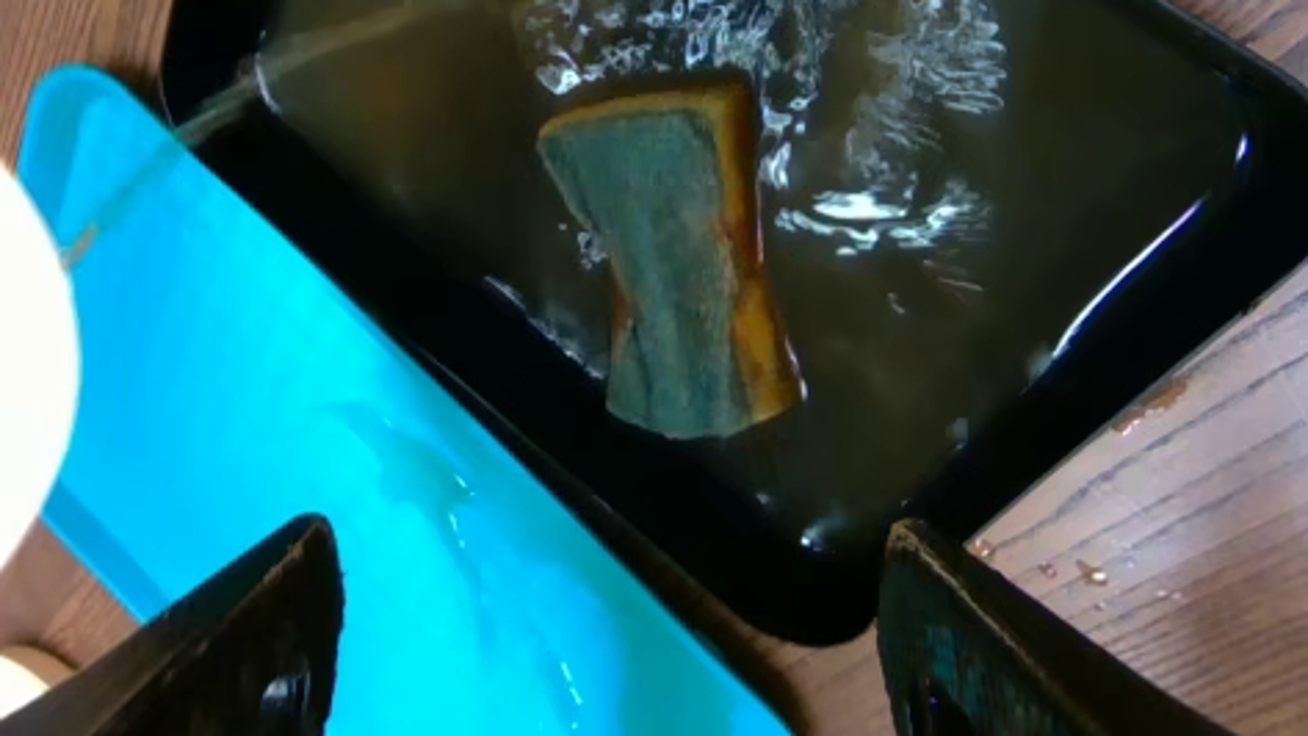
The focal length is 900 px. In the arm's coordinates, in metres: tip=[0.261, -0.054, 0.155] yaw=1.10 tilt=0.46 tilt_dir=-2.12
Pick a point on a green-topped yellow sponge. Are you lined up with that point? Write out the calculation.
Green-topped yellow sponge: pixel (681, 269)
Spot straight below the gripper: (887, 159)
Error right in the image: about -0.046 m
Error up in the image: about -0.031 m
Image right, in the arm's axes = (cos(yaw), sin(yaw)) = (cos(1.10), sin(1.10)) = (0.454, 0.891)
Image up, in the arm's axes = (-sin(yaw), cos(yaw)) = (-0.891, 0.454)
Move = error right * image right + error up * image up = -0.046 * (0.454, 0.891) + (-0.031) * (-0.891, 0.454) = (0.007, -0.055) m
Target = tip + move = (0.261, -0.054) + (0.007, -0.055) = (0.268, -0.109) m
Length of the move = sqrt(0.007^2 + (-0.055)^2) = 0.055 m
Lined up (within 0.02 m)? 0.055 >= 0.02, so no
